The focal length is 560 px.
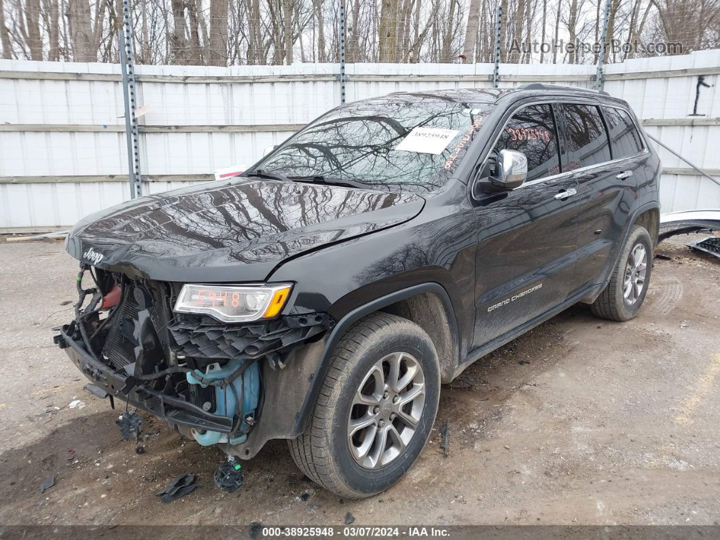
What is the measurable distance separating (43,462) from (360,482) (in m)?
1.75

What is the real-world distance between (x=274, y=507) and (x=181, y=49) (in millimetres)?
9363

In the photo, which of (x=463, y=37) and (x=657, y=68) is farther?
(x=463, y=37)

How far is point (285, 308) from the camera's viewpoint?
7.11 feet

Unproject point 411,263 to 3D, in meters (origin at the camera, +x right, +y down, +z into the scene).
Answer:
(0.24, -0.03, 2.57)

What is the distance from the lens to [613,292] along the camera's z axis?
4.63m

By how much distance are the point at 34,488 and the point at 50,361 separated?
1.59 meters

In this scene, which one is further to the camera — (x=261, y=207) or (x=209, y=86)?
(x=209, y=86)

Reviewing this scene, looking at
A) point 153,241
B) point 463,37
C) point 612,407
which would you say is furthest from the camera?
point 463,37

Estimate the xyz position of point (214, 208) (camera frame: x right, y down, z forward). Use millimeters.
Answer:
(-728, -305, 2822)

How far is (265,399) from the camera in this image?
2295mm

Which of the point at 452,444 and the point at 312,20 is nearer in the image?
the point at 452,444

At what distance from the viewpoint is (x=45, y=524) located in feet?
8.27

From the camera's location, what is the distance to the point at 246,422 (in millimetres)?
2279

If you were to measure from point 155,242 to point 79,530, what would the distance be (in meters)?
1.31

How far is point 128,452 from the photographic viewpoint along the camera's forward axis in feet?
10.1

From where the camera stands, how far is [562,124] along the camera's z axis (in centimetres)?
383

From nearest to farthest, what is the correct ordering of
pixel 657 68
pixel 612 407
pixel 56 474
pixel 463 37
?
pixel 56 474 → pixel 612 407 → pixel 657 68 → pixel 463 37

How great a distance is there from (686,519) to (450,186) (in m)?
1.86

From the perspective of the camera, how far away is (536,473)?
284cm

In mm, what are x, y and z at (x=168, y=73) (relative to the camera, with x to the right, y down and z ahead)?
(-2874, -2950, 8484)

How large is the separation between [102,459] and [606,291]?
152 inches

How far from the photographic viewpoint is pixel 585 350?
4.34 meters
